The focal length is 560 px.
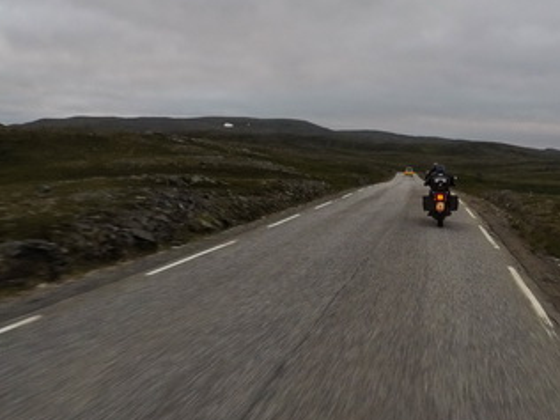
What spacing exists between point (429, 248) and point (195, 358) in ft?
28.4

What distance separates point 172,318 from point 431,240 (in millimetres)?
9131

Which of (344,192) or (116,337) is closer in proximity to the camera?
(116,337)

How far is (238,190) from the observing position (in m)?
27.3

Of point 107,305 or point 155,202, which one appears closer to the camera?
point 107,305

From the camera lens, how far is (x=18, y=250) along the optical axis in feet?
37.8

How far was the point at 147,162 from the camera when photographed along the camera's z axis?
4237cm

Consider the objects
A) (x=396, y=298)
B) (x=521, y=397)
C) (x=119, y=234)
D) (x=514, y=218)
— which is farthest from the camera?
(x=514, y=218)

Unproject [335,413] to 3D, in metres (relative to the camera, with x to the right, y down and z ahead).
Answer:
(0.47, 1.63, 4.61)

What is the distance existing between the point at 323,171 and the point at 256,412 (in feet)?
205

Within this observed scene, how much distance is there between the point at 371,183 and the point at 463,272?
144ft

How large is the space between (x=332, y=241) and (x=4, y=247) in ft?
22.7

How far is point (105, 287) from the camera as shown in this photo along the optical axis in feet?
32.3

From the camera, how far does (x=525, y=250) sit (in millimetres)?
14105

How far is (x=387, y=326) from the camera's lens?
703 cm

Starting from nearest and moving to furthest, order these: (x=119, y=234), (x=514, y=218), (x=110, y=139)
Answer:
(x=119, y=234) → (x=514, y=218) → (x=110, y=139)

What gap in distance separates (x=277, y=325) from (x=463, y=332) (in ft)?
7.56

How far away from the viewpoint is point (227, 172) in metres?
43.7

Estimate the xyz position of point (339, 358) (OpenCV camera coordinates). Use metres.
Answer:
(0.64, 1.53, 5.89)

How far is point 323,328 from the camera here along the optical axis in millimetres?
6972

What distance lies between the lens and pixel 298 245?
13.7 m

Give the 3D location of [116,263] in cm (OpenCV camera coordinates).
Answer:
(-324, 106, 1240)
